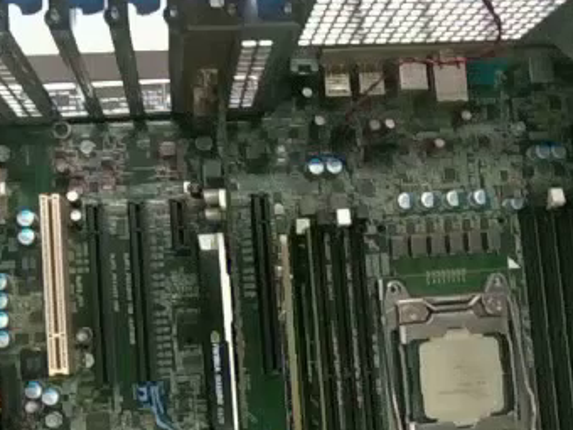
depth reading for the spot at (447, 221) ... 35.5 cm.
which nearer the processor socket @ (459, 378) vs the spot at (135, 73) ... The spot at (135, 73).
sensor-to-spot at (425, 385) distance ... 33.3 cm.
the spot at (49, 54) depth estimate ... 25.2 cm.
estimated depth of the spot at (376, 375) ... 33.6 cm.
